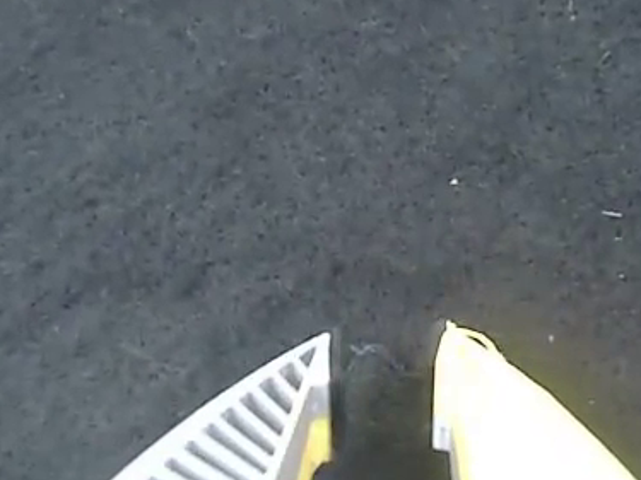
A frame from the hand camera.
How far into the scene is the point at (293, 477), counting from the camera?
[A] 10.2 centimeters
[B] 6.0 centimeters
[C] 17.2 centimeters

A

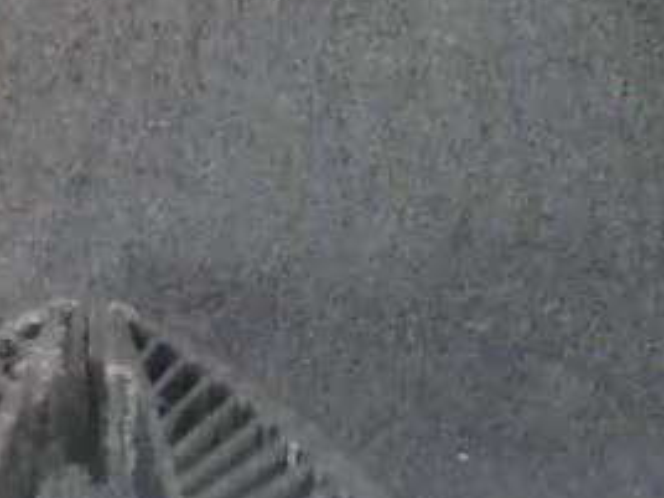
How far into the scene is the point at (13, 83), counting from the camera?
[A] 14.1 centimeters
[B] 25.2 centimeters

A

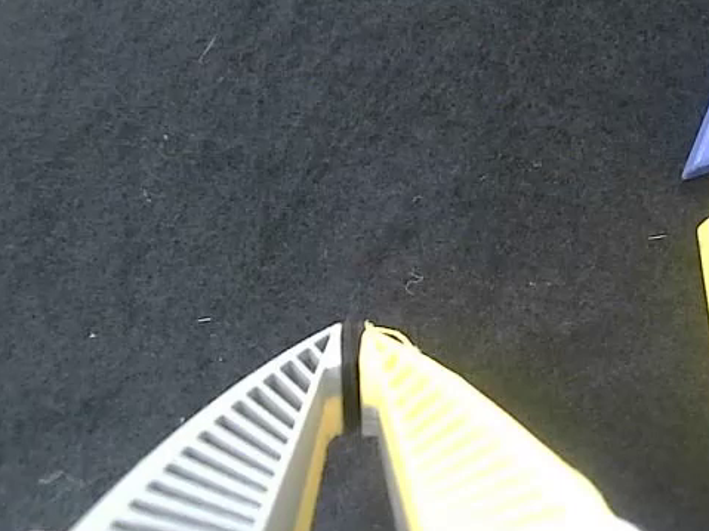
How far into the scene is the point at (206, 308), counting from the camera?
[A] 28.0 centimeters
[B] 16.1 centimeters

B

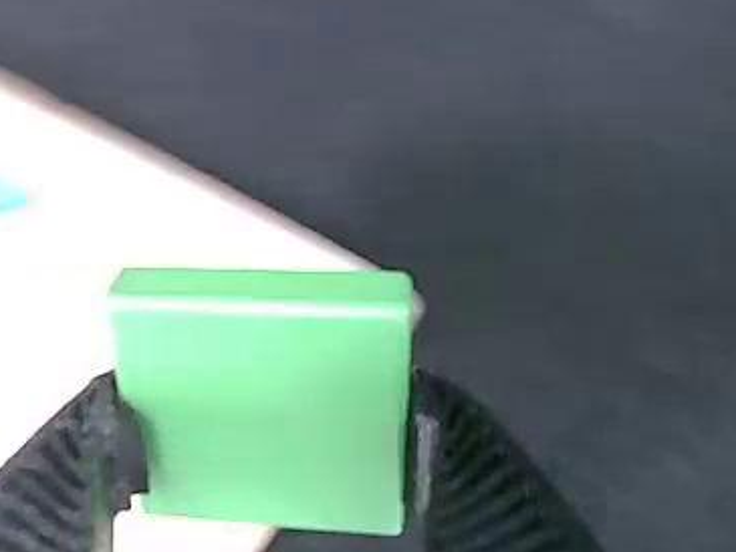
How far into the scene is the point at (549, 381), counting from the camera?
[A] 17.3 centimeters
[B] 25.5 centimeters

A

